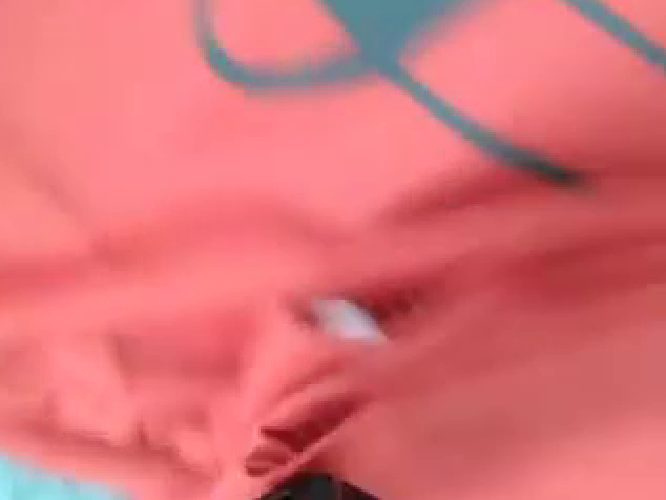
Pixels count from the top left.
Under 7cm from the camera, the surface at (280, 448)? Yes or no?
No
What's the depth to the surface at (225, 5)?
12.9cm
Determine the distance from the surface at (280, 448) to the surface at (141, 70).
5.9cm
Please compute the straight-line distance between the surface at (43, 213) and the surface at (225, 5).
4.1cm
I'd like the distance from the camera to the surface at (43, 213).
14.3cm
Depth to the surface at (141, 70), please.
13.4cm
